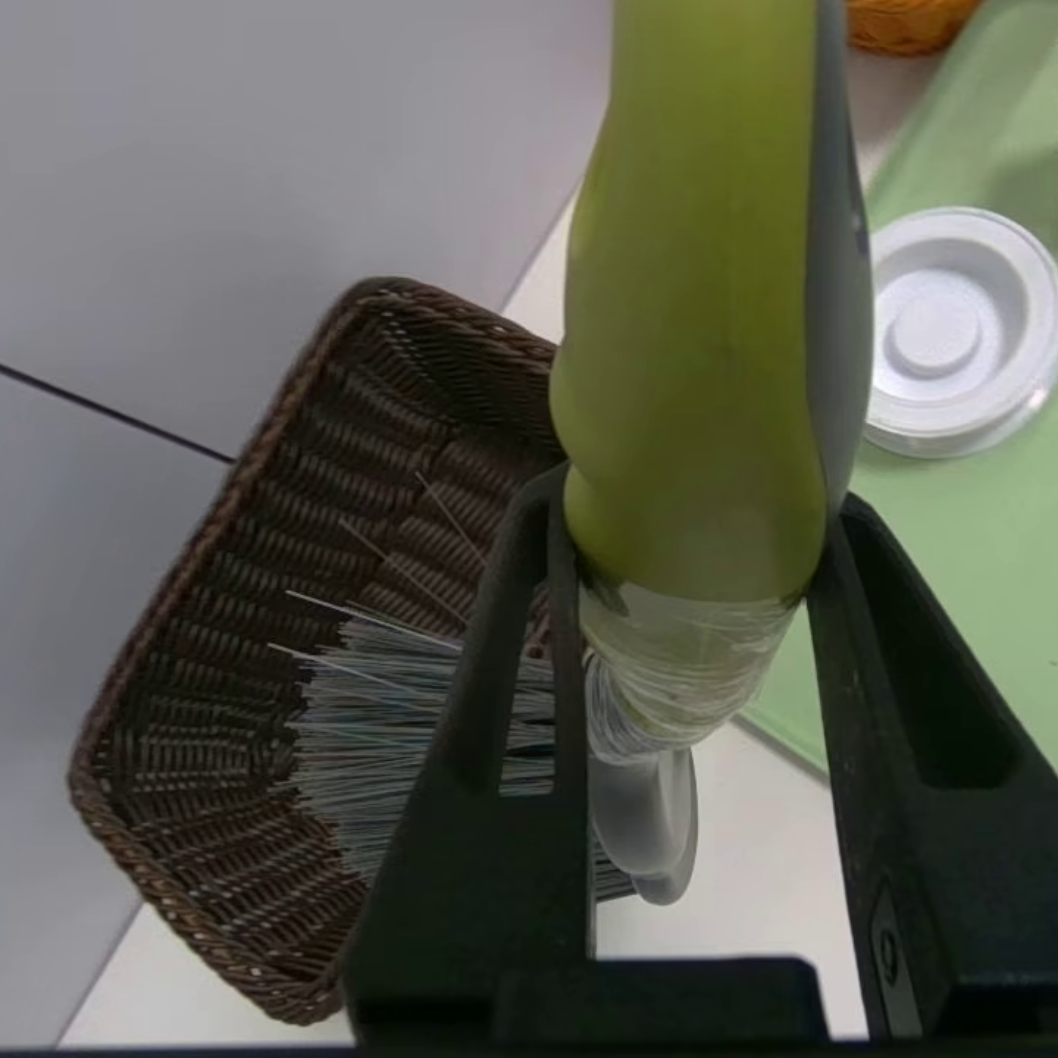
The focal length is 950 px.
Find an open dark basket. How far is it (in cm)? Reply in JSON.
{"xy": [269, 587], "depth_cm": 48.3}
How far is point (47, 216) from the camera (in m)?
0.350
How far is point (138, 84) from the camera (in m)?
0.351
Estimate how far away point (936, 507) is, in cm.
42.4
